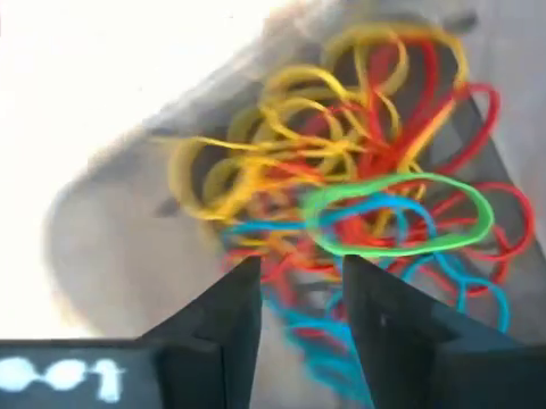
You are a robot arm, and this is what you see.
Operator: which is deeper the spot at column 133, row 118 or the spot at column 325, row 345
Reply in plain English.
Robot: Out of the spot at column 133, row 118 and the spot at column 325, row 345, the one further from the camera is the spot at column 325, row 345.
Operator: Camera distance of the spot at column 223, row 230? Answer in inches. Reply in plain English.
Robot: The spot at column 223, row 230 lies at roughly 6.4 inches from the camera.
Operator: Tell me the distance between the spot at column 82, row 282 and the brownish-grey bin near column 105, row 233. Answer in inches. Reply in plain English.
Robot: The vector from the spot at column 82, row 282 to the brownish-grey bin near column 105, row 233 has a length of 1.3 inches.
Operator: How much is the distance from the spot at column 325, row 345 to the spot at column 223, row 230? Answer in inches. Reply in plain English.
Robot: Taking depth into account, the spot at column 325, row 345 and the spot at column 223, row 230 are 3.1 inches apart.
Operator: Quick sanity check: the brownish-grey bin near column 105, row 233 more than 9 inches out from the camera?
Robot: No.
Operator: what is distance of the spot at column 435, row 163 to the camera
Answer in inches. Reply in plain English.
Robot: The distance between the camera and the spot at column 435, row 163 comes out to 5.7 inches.
